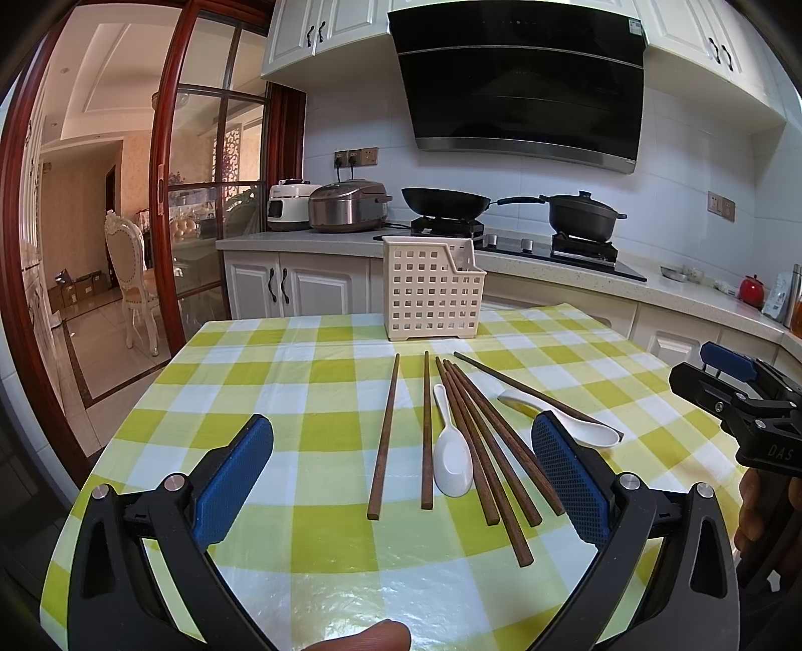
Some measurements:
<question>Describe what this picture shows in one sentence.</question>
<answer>A kitchen with a table covered in a checked cloth, on which chopsticks, two spoons and a perforated basket are laid out, with gripper jaws in the foreground and a stove behind.</answer>
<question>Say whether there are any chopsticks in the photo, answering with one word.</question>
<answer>Yes</answer>
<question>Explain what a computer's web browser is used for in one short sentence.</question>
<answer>A web browser is used to open and view websites.</answer>
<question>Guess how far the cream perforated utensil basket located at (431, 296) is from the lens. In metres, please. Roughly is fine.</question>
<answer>0.44 m</answer>
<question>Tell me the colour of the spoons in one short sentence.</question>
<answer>The spoons are white.</answer>
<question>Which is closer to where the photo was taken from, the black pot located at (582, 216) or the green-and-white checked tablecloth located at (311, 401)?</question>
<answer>The green-and-white checked tablecloth</answer>
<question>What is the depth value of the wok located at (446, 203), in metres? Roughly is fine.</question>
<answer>0.90 m</answer>
